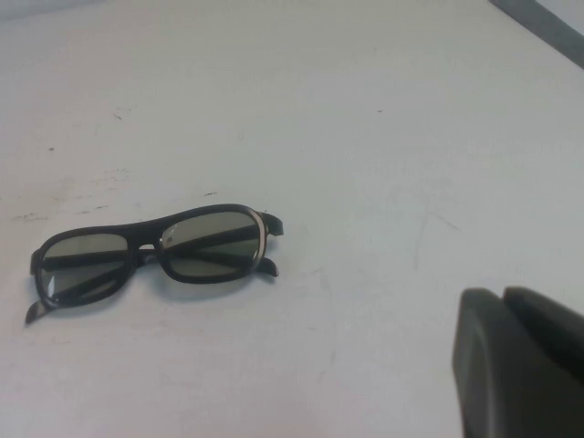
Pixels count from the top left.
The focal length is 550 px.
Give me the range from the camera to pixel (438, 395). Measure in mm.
265 mm.
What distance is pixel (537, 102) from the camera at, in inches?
17.0 in.
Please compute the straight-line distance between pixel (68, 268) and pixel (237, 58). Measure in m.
0.313 m.
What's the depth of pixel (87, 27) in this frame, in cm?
69.0 cm.
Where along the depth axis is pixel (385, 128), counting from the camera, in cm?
43.7 cm.
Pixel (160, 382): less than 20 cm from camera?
No.
